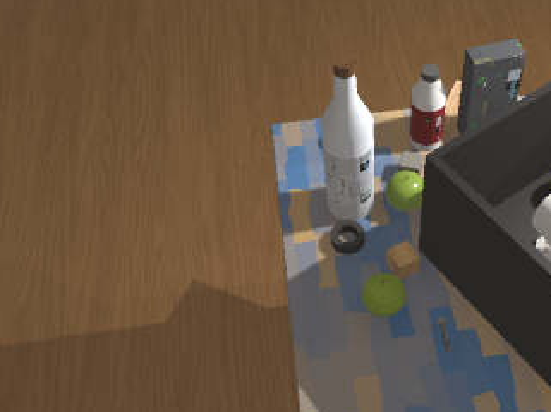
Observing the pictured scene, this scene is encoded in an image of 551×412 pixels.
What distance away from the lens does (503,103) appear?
3.968 feet

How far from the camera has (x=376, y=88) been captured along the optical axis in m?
2.697

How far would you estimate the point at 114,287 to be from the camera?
2304mm

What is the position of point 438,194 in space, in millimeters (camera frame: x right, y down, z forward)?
(221, -16, 995)

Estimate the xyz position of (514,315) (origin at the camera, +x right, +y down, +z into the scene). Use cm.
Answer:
(32.0, 14.6, 97.3)

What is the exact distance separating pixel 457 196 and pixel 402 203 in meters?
0.208

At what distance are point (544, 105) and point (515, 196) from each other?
0.191 m

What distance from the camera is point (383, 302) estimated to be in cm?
104.1

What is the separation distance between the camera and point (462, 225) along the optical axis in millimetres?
977

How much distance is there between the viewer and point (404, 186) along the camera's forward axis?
1.149m

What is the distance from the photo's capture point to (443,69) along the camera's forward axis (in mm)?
2723

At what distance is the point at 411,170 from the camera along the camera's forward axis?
120.7 centimetres
